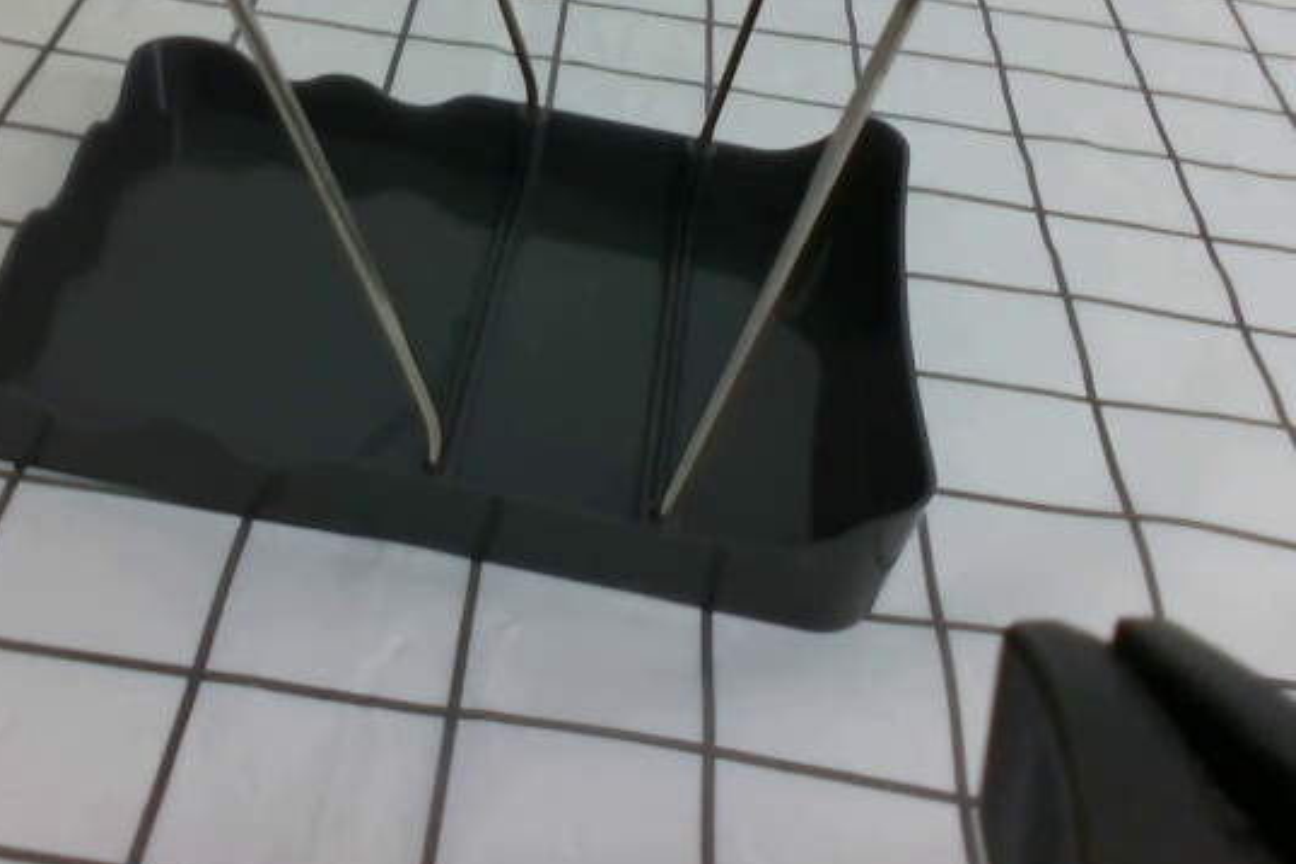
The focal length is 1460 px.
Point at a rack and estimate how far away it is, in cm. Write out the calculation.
Location: (235, 305)
Edge pixels: (83, 145), (903, 176)
Size in the image = √((903 - 83)² + (176 - 145)²) = 821 px
Real size ≈ 23.0 cm
Distance = focal length × real size / size in the image = 1460 × 23.0 / 821 = 40.9 cm
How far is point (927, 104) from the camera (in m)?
0.50
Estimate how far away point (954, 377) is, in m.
0.40
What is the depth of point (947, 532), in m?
0.36
